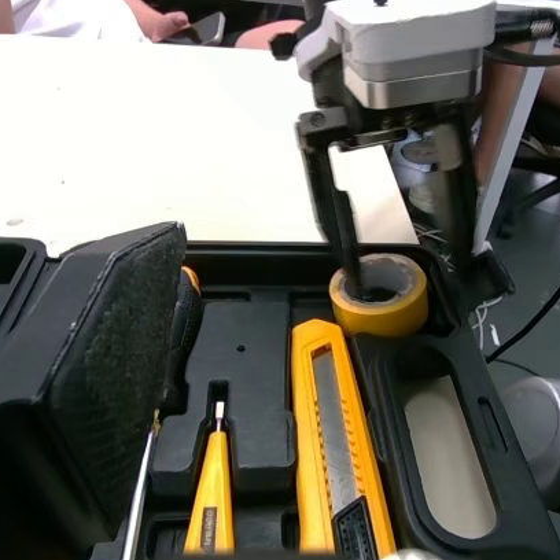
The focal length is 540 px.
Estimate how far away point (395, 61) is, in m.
0.161
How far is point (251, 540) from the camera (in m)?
0.184
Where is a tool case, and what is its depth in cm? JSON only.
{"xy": [37, 390], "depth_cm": 5.4}
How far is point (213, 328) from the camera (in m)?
0.246
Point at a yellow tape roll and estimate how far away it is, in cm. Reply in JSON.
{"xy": [397, 315], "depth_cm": 24.6}
